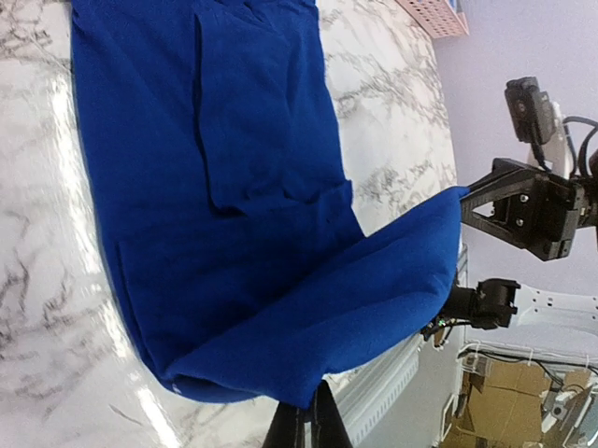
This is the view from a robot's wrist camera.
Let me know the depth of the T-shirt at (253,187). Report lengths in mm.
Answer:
The depth is 223 mm.
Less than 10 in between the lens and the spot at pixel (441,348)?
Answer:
No.
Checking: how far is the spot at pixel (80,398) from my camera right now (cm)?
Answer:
About 13.7 cm.
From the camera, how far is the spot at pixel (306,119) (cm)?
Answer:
Close to 26.3 cm.
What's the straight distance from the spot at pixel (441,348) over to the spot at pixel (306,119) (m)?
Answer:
It's about 0.558 m.
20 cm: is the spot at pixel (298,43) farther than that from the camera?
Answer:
Yes.
